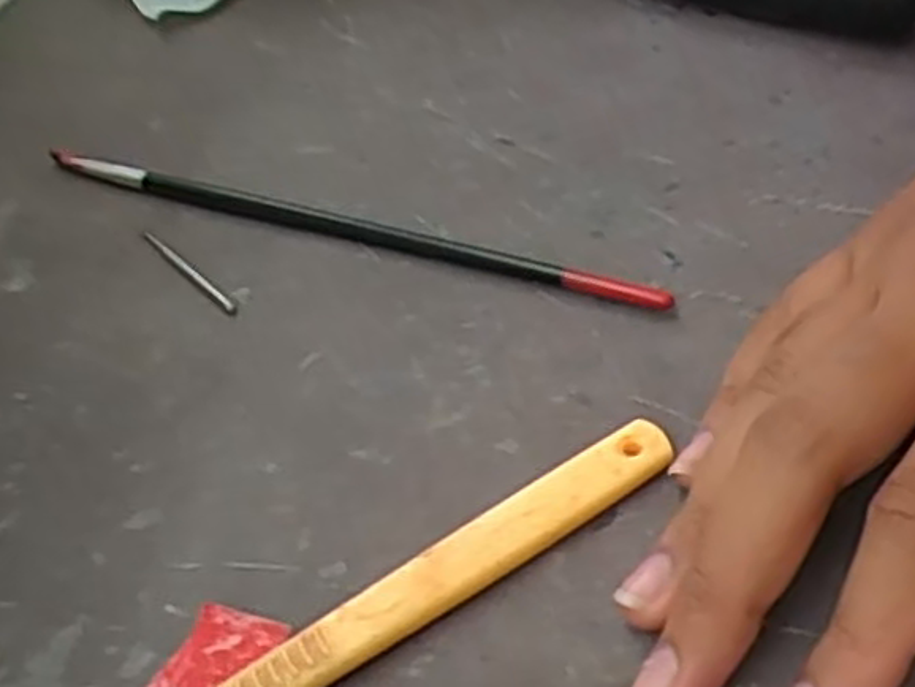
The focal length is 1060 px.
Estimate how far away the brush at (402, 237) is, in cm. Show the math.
Opposite edges: (54, 159), (676, 304)
True size parallel to the image plane ≈ 15.4 cm
Size in pixels = √((676 - 54)² + (304 - 159)²) = 639 px
Depth = focal length × true size / size in pixels = 1060 × 15.4 / 639 = 25.5 cm
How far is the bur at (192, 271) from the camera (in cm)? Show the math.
Opposite edges: (142, 233), (237, 313)
True size parallel to the image plane ≈ 2.9 cm
Size in pixels = √((237 - 142)² + (313 - 233)²) = 124 px
Depth = focal length × true size / size in pixels = 1060 × 2.9 / 124 = 24.8 cm
